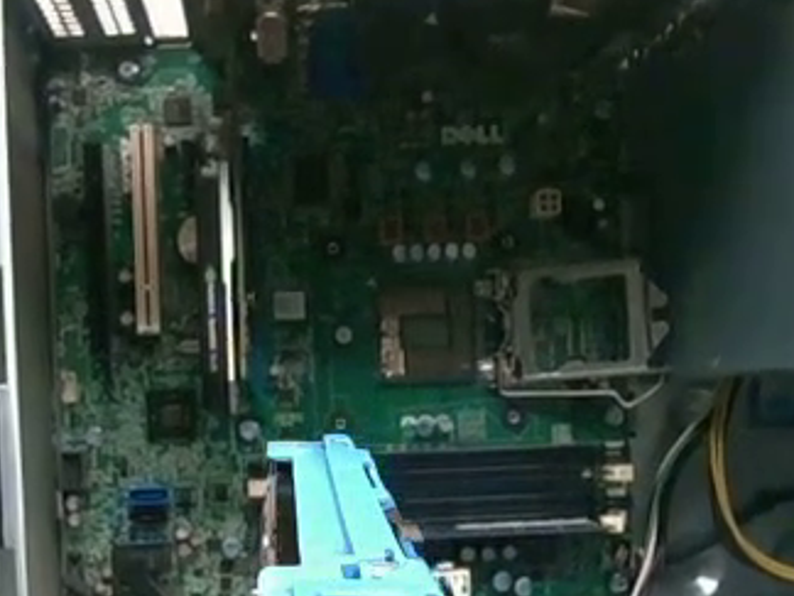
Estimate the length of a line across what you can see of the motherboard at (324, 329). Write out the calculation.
Real size: about 24.4 cm
Edges: (58, 339), (648, 318)
Size in pixels = sqrt((648 - 58)^2 + (339 - 318)^2) = 590 px
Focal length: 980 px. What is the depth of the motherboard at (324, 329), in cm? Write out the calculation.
Distance = focal length * real size / size in pixels = 980 * 24.4 / 590 = 40.5 cm
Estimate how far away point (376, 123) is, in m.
0.411
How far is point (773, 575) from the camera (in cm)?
38.2
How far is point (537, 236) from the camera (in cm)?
41.2
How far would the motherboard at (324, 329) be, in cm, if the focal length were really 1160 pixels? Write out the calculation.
Distance = focal length * real size / size in pixels = 1160 * 24.4 / 590 = 48.0 cm
